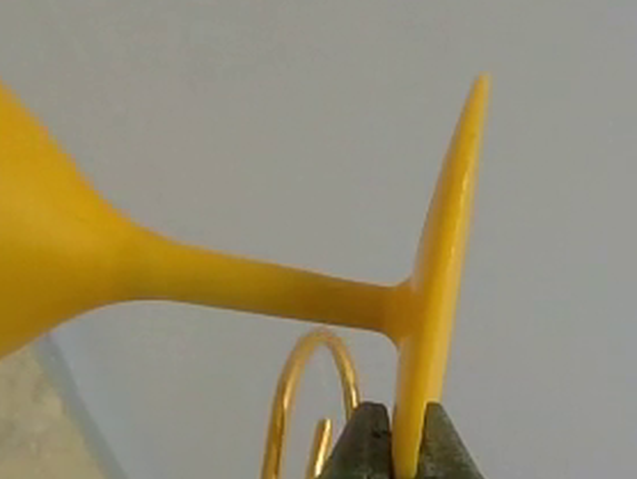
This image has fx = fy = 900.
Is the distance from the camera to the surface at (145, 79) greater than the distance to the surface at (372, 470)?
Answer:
Yes
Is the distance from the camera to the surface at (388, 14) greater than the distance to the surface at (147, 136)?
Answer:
No
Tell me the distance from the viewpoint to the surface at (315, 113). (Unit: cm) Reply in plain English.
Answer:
That's 42.9 cm.
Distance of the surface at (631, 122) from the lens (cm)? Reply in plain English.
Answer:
It's 38.3 cm away.
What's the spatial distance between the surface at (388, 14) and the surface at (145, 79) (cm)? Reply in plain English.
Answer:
I get 12.6 cm.
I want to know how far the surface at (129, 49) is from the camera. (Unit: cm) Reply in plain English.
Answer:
About 43.6 cm from the camera.
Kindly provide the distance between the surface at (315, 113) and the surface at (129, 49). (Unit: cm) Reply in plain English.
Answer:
Straight line: 9.1 cm.
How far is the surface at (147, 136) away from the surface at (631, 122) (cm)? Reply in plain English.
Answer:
I'd say 23.4 cm.
